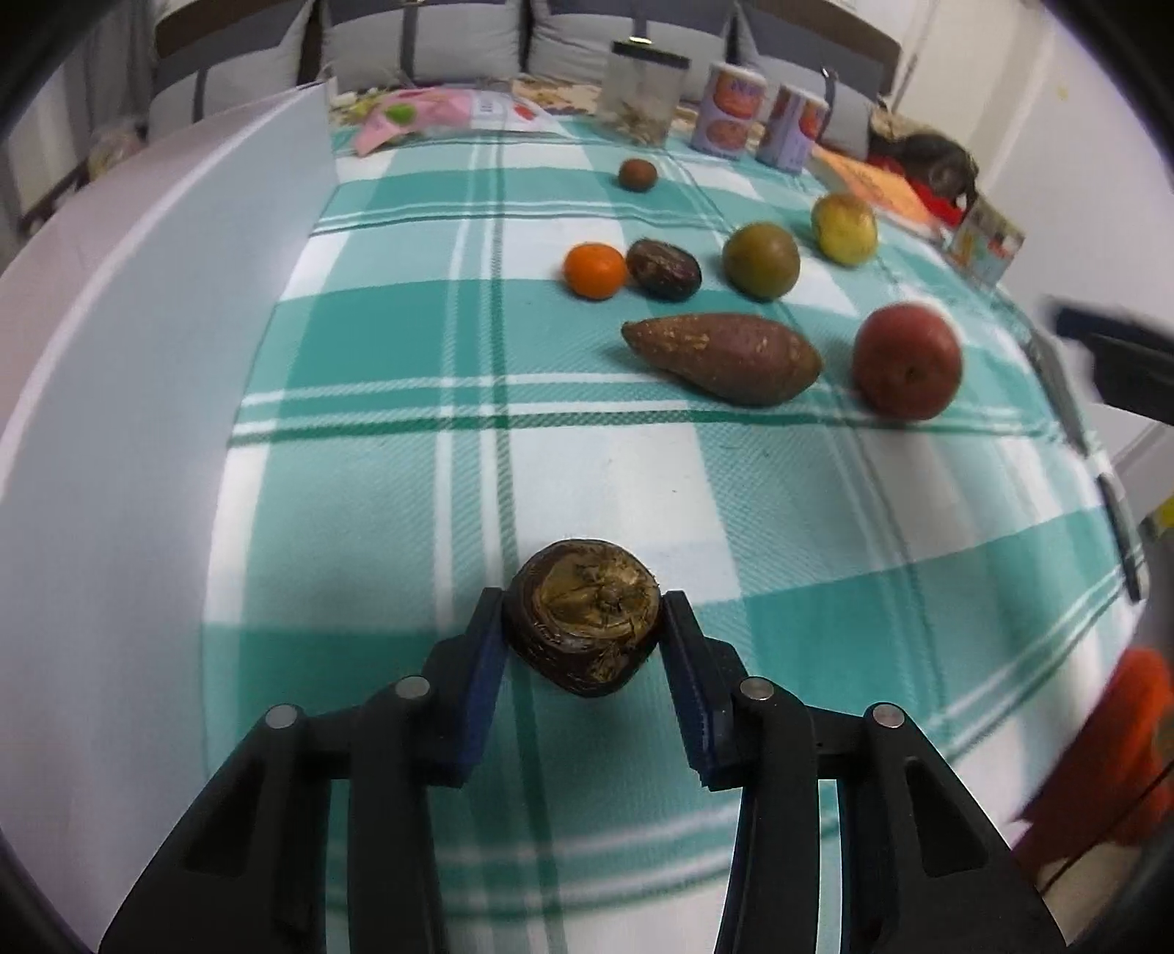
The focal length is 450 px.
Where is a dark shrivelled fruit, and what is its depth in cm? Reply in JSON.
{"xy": [580, 604], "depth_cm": 10.7}
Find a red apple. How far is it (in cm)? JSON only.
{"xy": [907, 356], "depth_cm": 18.0}
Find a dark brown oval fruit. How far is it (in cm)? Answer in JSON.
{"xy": [662, 269], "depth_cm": 21.3}
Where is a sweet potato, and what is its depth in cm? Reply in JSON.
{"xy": [748, 359], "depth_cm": 17.2}
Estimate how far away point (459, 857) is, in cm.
9.8
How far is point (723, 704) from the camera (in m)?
0.080
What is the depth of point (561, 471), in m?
0.169
